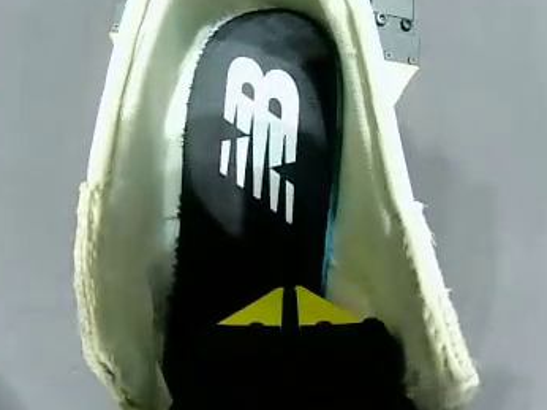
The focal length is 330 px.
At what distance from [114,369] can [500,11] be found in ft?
0.853

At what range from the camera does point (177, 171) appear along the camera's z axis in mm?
115

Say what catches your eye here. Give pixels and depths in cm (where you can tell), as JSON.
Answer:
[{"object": "shoe", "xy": [402, 233]}, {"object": "black insole", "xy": [260, 154], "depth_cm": 11.5}]

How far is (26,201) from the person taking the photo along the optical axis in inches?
6.38

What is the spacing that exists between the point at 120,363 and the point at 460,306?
6.57 inches

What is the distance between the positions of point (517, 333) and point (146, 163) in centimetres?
22.4

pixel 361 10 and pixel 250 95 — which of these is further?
pixel 250 95

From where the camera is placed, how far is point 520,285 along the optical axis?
0.159 metres

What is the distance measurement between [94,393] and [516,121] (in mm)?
307

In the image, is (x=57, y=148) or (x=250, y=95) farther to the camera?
(x=57, y=148)

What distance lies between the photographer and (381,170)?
72mm

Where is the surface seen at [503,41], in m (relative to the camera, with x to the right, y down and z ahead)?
(0.142, -0.097, 0.152)

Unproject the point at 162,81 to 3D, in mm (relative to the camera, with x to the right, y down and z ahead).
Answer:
(-35, -37, 94)

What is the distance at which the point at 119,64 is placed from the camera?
71mm

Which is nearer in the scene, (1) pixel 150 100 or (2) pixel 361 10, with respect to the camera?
(2) pixel 361 10

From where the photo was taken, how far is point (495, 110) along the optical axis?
0.508ft

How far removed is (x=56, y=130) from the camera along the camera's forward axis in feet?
0.524

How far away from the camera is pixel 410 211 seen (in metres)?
0.068
